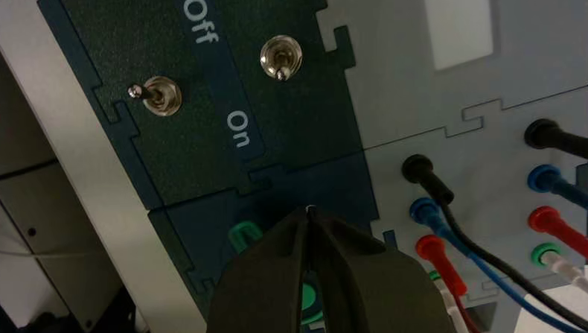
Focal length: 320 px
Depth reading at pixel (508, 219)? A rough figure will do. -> 16 centimeters
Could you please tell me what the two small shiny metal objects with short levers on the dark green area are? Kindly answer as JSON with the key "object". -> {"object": "toggle switches"}
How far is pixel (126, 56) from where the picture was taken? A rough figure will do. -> 13 centimeters
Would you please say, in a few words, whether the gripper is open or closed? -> Closed, or nearly so.
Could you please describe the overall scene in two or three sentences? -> A panel made of dark green, dark blue and light grey interlocking sections carries two metal toggle switches and "Off" and "On" labels. On the right, black, blue, red and green plugs with cables are attached to the grey part of the panel. Dark gripper fingers reach in from the bottom of the view, partly covering some green items.
